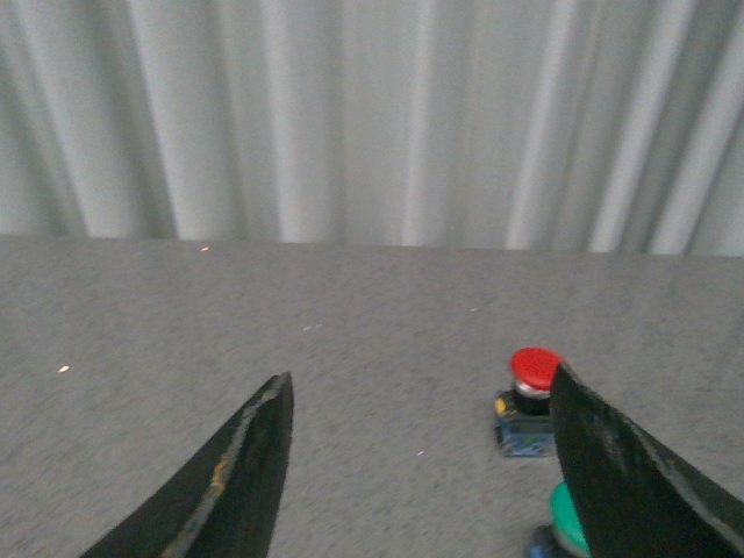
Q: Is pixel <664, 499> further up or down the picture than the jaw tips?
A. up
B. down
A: B
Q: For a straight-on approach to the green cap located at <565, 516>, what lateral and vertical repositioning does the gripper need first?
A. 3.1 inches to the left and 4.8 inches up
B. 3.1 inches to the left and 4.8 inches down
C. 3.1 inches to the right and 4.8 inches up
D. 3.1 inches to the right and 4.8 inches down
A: D
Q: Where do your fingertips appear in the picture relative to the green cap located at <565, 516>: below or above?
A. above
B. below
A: A
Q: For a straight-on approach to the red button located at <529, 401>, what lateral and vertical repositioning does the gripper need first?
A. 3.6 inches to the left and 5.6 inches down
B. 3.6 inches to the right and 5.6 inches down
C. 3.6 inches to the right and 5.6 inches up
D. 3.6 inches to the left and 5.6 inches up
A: B
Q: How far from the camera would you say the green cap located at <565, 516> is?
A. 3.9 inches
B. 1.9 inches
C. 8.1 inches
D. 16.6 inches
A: C
